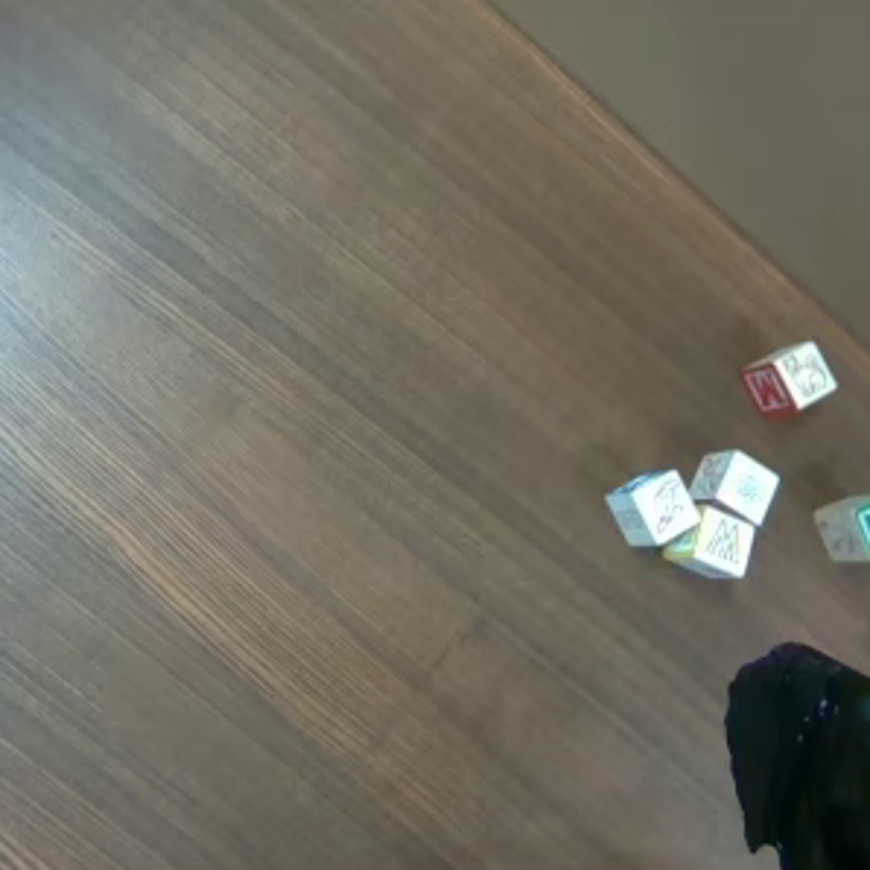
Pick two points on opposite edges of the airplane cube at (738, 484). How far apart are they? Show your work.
Actual size ≈ 3.9 cm
Endpoints: (698, 467), (768, 498)
Size in pixels = √((768 − 698)² + (498 − 467)²) = 77 px
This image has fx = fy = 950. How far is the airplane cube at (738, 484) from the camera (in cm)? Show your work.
Depth = focal length × actual size / size in pixels = 950 × 3.9 / 77 = 48.1 cm
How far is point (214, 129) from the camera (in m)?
0.518
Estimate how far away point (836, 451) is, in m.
0.555
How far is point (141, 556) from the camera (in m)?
0.460
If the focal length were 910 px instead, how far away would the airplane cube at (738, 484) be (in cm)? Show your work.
Depth = focal length × actual size / size in pixels = 910 × 3.9 / 77 = 46.1 cm
